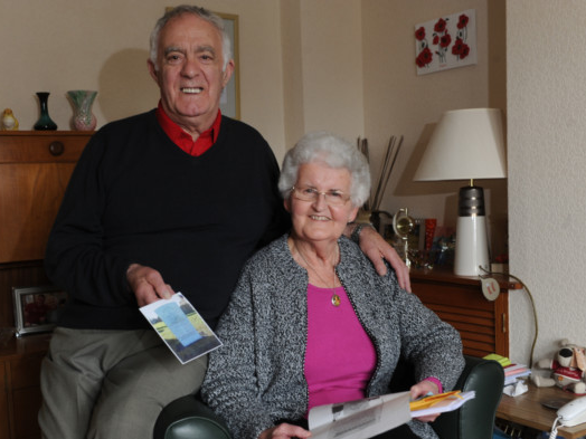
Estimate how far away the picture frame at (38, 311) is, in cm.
284.2
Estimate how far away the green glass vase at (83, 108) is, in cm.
282.2
